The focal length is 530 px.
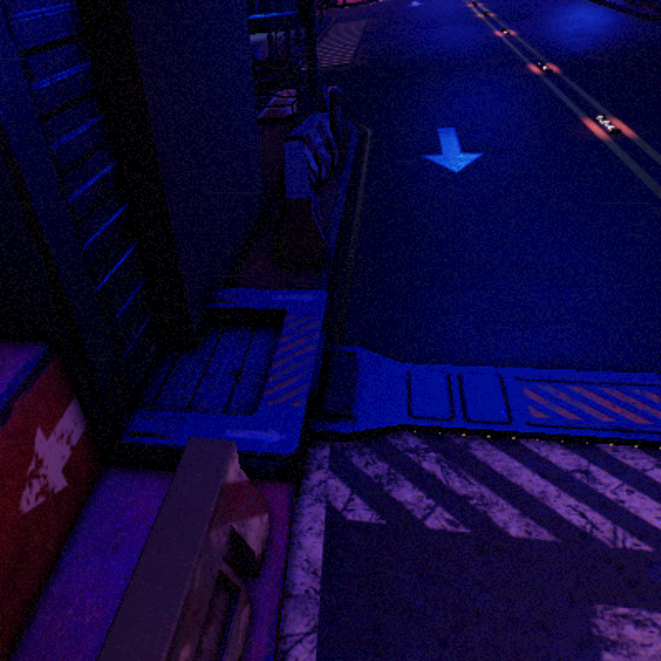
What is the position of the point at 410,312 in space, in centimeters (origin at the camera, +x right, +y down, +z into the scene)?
(87, -17, 640)

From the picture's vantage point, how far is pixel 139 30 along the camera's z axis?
4110 millimetres

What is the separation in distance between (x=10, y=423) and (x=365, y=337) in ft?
12.6

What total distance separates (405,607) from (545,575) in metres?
0.98

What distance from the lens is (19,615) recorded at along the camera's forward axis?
2953mm

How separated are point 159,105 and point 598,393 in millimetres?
4531

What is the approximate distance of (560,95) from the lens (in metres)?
14.6

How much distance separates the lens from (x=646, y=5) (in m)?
25.2

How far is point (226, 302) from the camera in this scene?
229 inches

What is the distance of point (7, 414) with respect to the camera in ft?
9.70

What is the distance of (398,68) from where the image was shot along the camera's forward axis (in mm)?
19077

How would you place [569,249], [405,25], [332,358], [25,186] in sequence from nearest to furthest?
[25,186] < [332,358] < [569,249] < [405,25]

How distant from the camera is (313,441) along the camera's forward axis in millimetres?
4642

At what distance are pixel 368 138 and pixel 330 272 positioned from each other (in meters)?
6.62

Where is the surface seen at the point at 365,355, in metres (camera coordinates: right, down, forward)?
(0.32, 0.28, 5.51)

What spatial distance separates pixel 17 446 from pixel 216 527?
54.7 inches

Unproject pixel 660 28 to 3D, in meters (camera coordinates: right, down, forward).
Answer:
(11.02, -10.10, 21.46)

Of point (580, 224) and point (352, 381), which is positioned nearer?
point (352, 381)

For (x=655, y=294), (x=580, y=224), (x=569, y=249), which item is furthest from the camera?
(x=580, y=224)

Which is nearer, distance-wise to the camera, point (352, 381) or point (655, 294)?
point (352, 381)

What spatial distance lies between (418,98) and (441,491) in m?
13.4

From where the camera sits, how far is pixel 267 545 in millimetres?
3576

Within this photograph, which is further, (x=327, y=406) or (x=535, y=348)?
(x=535, y=348)
